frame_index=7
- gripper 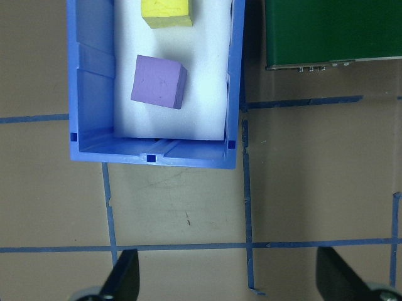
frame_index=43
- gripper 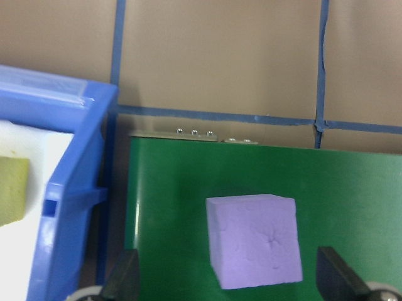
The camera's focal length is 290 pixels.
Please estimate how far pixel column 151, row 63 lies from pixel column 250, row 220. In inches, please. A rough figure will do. 9 in
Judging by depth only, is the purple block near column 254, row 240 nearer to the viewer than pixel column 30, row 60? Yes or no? yes
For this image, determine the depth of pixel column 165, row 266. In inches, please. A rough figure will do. 10 in
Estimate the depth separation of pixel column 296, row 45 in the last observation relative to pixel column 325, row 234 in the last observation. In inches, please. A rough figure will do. 3 in
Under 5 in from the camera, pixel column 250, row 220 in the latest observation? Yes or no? no
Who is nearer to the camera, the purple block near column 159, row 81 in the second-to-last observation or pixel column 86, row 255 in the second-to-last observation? the purple block near column 159, row 81 in the second-to-last observation
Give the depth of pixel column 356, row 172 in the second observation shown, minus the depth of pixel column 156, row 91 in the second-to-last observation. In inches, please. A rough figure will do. -4 in
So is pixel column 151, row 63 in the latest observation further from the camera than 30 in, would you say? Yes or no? no
